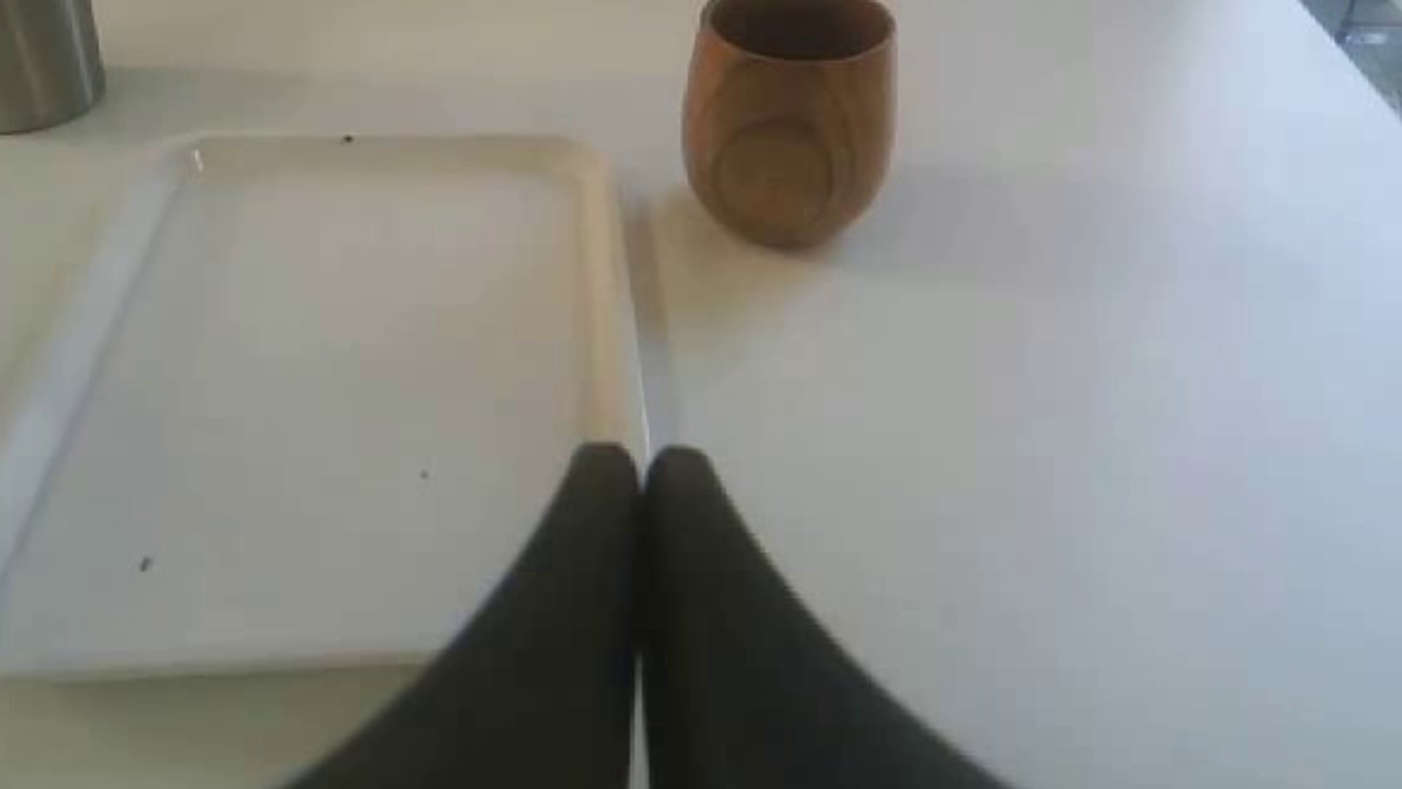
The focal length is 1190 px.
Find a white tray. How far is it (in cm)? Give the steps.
Position in the image: (322, 375)
Edge pixels: (6, 414), (638, 386)
Size in the image = sqrt((638 - 6)^2 + (414 - 386)^2) = 633 px
Actual size: about 19.0 cm
Distance from the camera = focal length * actual size / size in the image = 1190 * 19.0 / 633 = 35.7 cm
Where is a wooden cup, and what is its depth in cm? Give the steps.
Position in the image: (787, 107)
Edge pixels: (684, 114), (894, 114)
Size in the image = 894 - 684 = 210 px
Actual size: about 7.6 cm
Distance from the camera = focal length * actual size / size in the image = 1190 * 7.6 / 210 = 43.1 cm
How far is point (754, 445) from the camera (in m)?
0.367
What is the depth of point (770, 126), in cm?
41.7
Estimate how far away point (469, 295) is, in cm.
42.2
